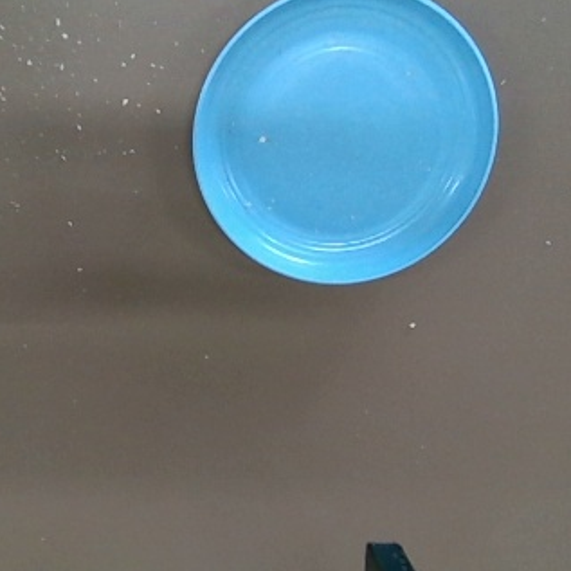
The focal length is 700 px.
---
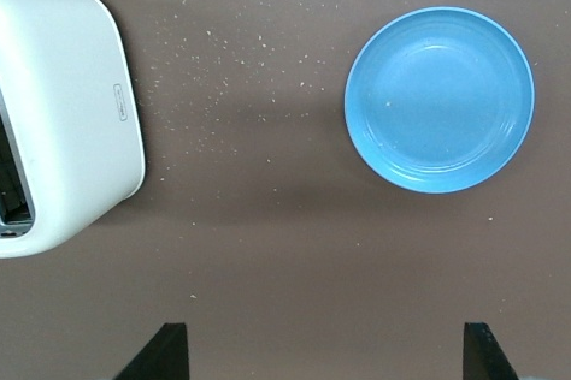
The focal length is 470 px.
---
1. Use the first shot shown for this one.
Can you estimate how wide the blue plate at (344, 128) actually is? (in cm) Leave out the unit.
19.8
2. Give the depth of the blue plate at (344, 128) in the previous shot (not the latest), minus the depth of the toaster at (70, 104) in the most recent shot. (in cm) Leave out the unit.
7.8
